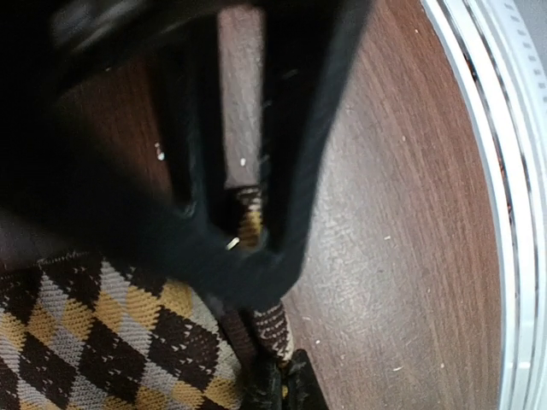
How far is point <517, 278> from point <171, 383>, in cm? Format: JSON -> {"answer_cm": 19.9}
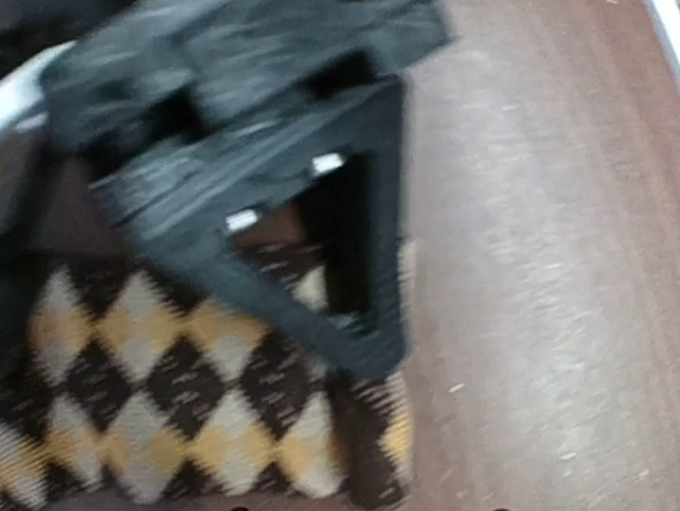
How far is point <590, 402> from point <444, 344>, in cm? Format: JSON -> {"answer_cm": 5.5}
